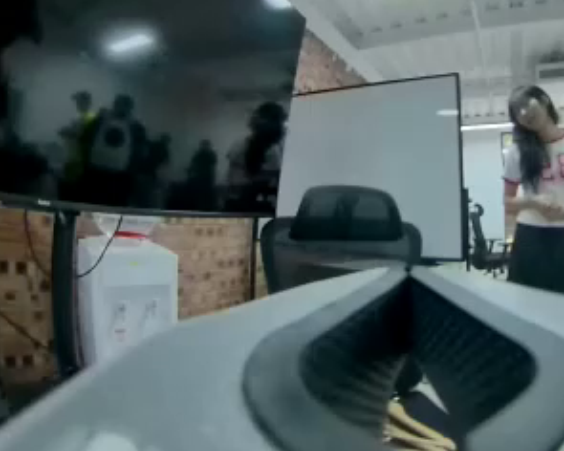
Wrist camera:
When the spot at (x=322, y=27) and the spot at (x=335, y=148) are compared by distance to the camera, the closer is the spot at (x=335, y=148).
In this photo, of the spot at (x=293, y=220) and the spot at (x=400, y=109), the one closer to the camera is the spot at (x=293, y=220).
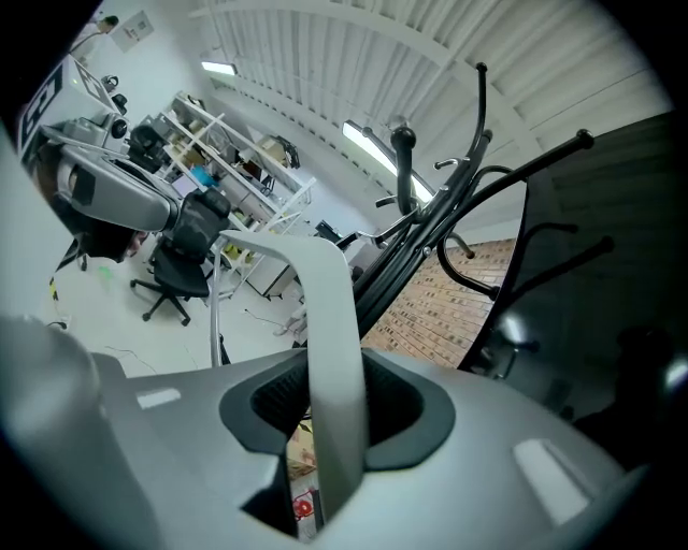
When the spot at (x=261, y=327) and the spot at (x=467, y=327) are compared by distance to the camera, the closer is the spot at (x=467, y=327).
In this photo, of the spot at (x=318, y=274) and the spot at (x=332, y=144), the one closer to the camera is the spot at (x=318, y=274).
